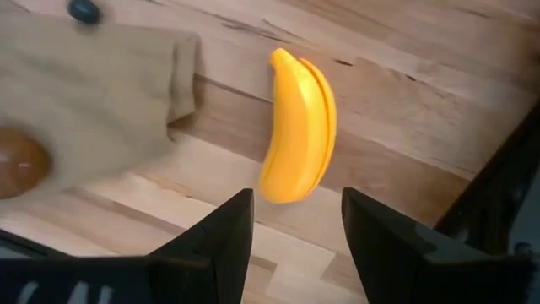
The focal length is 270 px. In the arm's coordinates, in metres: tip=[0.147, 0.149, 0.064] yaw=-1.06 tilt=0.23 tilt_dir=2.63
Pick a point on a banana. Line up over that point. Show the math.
Banana: pixel (297, 160)
Where the gripper would land: (312, 150)
Gap right in the picture: about -0.008 m
Gap up in the picture: about -0.007 m
Picture right, in the arm's axes = (cos(yaw), sin(yaw)) = (cos(-1.06), sin(-1.06)) = (0.489, -0.872)
Picture up, in the arm's axes = (-sin(yaw), cos(yaw)) = (0.872, 0.489)
Move = gap right * picture right + gap up * picture up = -0.008 * (0.489, -0.872) + (-0.007) * (0.872, 0.489) = (-0.010, 0.004) m
New position = tip + move = (0.147, 0.149) + (-0.010, 0.004) = (0.137, 0.153) m
Distance to move = sqrt((-0.010)^2 + 0.004^2) = 0.011 m
Lined up before moving (within 0.02 m)? 0.011 < 0.02, so yes
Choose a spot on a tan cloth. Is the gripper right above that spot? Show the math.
Tan cloth: pixel (96, 88)
Where the gripper would land: (312, 150)
Gap right in the picture: about -0.139 m
Gap up in the picture: about 0.023 m
Picture right, in the arm's axes = (cos(yaw), sin(yaw)) = (cos(-1.06), sin(-1.06)) = (0.489, -0.872)
Picture up, in the arm's axes = (-sin(yaw), cos(yaw)) = (0.872, 0.489)
Move = gap right * picture right + gap up * picture up = -0.139 * (0.489, -0.872) + 0.023 * (0.872, 0.489) = (-0.048, 0.132) m
New position = tip + move = (0.147, 0.149) + (-0.048, 0.132) = (0.099, 0.281) m
Distance to move = sqrt((-0.048)^2 + 0.132^2) = 0.140 m
Lined up (within 0.02 m)? 0.140 >= 0.02, so no
